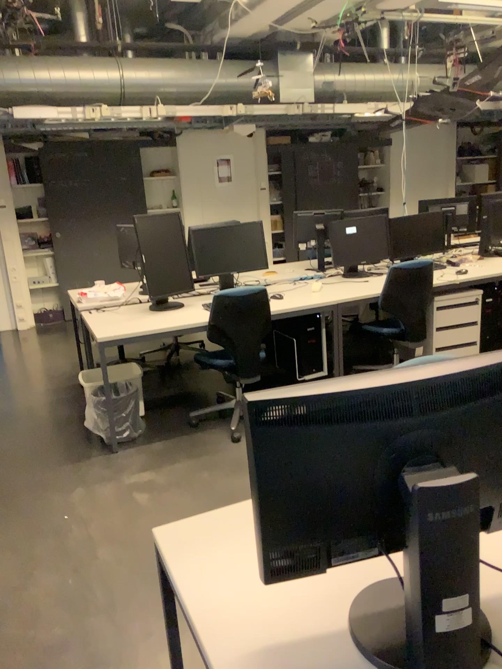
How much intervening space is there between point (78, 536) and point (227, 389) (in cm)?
151

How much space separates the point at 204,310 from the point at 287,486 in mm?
2767

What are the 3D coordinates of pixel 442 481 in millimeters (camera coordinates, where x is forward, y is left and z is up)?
(838, -290, -232)

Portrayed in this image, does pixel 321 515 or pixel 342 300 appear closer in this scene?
pixel 321 515

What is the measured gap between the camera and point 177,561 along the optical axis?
122 cm

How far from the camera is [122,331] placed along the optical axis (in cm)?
327

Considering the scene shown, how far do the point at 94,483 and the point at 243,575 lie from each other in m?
2.05

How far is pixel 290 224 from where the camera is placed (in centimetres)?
497

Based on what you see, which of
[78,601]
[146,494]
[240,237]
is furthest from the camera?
[240,237]

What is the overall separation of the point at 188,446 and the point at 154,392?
31.4 inches

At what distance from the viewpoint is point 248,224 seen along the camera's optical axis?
4.13m

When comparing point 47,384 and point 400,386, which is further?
point 47,384

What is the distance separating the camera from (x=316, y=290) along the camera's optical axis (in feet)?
13.4

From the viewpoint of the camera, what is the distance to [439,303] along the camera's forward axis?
420 cm

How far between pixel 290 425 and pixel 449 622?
40cm

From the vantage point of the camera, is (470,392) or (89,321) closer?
(470,392)

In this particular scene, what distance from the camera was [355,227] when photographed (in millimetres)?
4492

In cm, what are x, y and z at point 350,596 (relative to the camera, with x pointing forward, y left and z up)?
(109, -20, -53)

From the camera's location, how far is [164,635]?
1467 mm

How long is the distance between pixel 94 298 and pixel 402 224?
2.71 m

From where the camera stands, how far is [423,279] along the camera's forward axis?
3.77 metres

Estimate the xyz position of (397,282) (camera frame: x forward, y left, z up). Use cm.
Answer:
(383, -102, 31)

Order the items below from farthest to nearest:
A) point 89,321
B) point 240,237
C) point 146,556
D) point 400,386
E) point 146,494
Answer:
1. point 240,237
2. point 89,321
3. point 146,494
4. point 146,556
5. point 400,386
